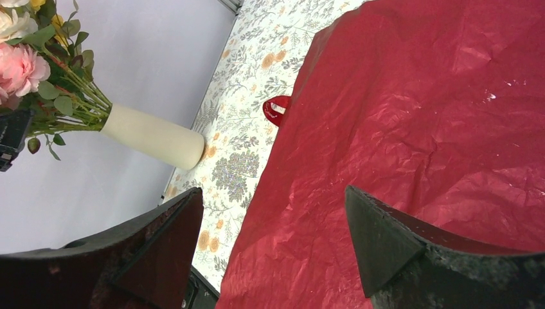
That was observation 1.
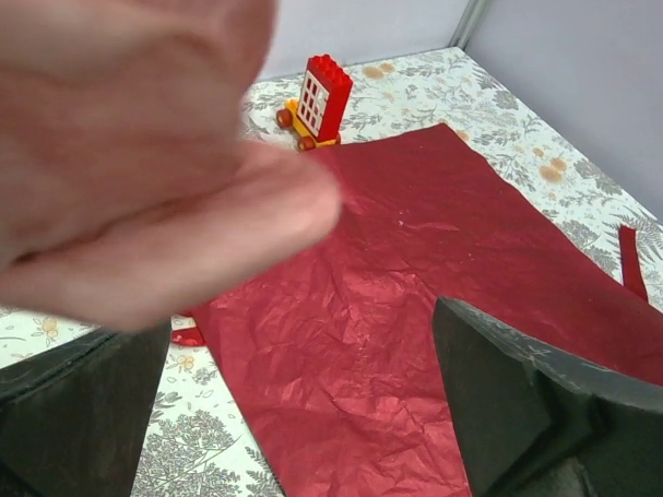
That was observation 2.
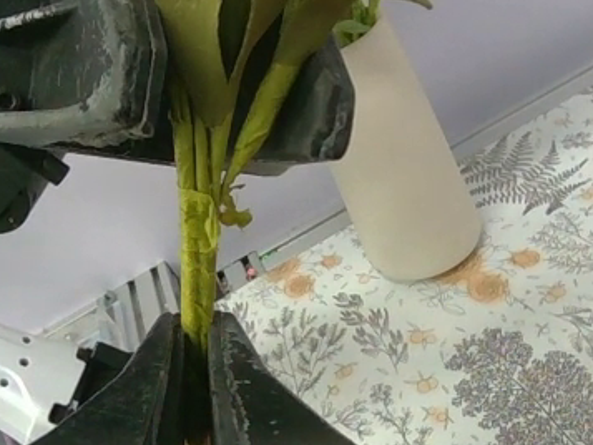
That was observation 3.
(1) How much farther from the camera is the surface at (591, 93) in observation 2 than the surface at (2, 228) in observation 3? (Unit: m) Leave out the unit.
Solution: 0.527
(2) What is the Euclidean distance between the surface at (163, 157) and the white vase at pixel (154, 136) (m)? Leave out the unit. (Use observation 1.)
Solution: 0.056
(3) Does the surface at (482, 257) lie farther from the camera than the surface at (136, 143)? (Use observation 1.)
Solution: nope
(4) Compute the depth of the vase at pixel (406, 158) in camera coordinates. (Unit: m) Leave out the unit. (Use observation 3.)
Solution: 0.548
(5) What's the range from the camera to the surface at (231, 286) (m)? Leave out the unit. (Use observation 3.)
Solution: 0.736
